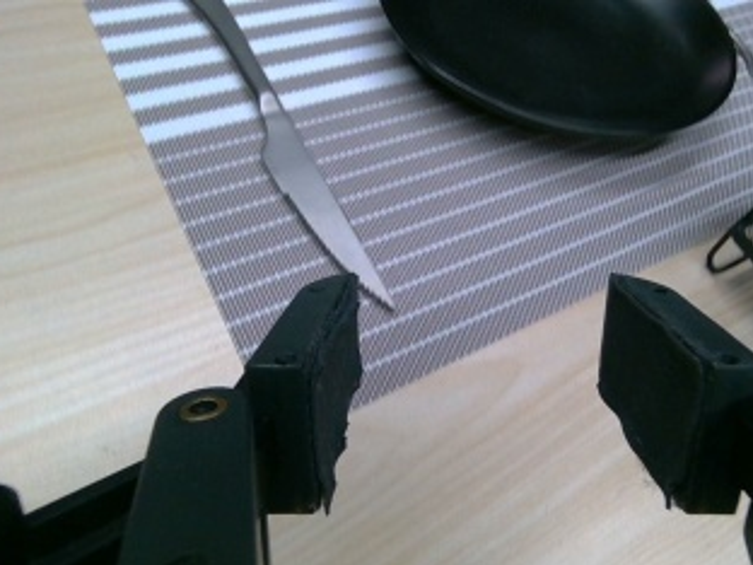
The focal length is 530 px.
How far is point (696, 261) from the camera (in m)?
0.251
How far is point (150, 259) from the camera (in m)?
0.206
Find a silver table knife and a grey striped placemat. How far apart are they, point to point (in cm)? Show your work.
Silver table knife: pixel (290, 170), depth: about 23.6 cm
Grey striped placemat: pixel (508, 206), depth: about 24.9 cm
Difference in the image plane: about 10.1 cm
Depth difference = 24.9 - 23.6 = 1.3 cm
Straight-line distance = sqrt(difference in the image plane^2 + depth difference^2) = sqrt(10.1^2 + 1.3^2) = 10.2 cm
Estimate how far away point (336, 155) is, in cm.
24.8
